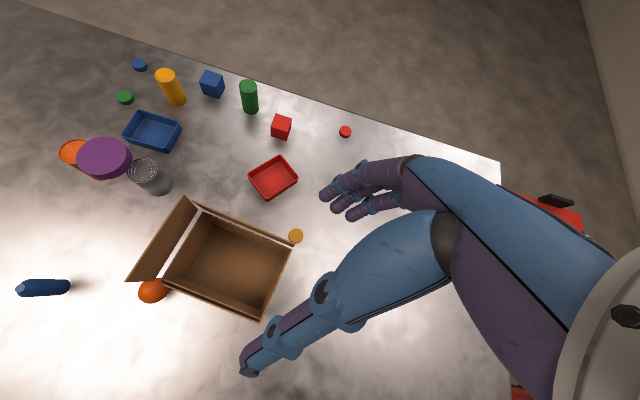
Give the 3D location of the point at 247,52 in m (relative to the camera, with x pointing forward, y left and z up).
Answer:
(1.838, 0.561, 1.142)

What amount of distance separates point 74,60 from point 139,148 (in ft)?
1.127

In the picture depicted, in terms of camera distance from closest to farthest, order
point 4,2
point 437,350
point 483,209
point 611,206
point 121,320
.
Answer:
point 483,209 < point 121,320 < point 437,350 < point 4,2 < point 611,206

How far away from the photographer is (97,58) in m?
0.689

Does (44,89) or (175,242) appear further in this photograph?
(44,89)

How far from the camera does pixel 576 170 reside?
6.839 feet

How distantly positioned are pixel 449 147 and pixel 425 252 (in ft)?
2.874

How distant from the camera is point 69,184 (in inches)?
22.41

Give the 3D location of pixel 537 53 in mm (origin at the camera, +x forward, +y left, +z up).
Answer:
(2555, -2340, 1576)

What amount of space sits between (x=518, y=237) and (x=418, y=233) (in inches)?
1.04

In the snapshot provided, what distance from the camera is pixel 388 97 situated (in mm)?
1956

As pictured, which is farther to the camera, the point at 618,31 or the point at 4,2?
the point at 618,31

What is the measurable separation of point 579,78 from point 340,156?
347.4 cm

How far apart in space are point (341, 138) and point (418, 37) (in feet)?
7.289

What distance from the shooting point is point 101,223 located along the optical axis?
555 mm

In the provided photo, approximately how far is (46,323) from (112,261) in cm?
15.1

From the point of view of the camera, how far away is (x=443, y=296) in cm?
64.9

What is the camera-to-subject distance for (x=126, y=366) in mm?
481

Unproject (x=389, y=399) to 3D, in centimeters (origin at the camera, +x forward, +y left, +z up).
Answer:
(54.7, -16.0, -46.0)

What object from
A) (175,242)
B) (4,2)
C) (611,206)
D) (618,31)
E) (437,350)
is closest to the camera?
(175,242)

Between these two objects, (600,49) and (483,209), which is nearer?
(483,209)

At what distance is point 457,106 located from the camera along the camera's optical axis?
2070mm

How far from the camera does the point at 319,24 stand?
6.838ft
